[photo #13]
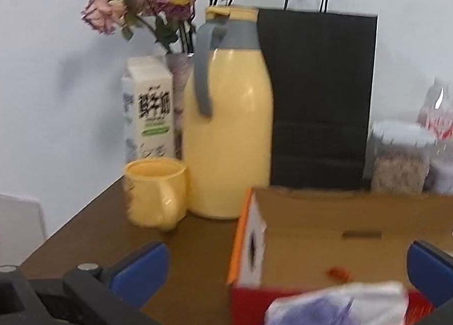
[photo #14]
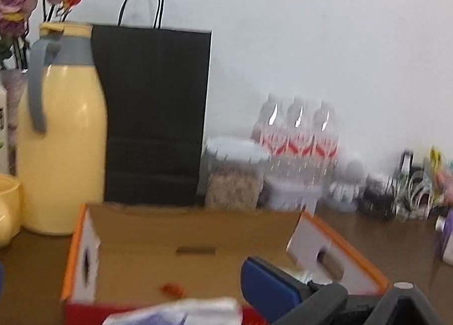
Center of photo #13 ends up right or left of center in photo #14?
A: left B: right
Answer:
A
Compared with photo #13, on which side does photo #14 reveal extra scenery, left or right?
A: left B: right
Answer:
B
